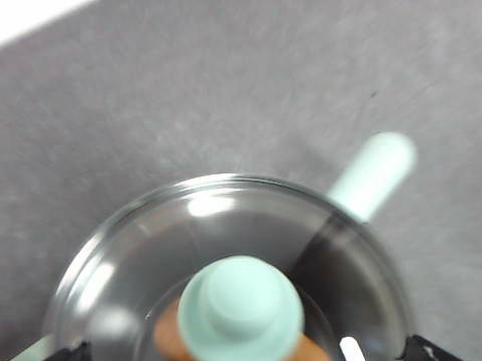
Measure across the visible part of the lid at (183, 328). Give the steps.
Actual size ≈ 15.8 cm
Edges: (48, 328), (409, 328)
Size in the image = 409 - 48 = 361 px
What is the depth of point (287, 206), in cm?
23.5
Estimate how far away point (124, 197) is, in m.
0.39
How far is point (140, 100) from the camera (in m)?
0.44
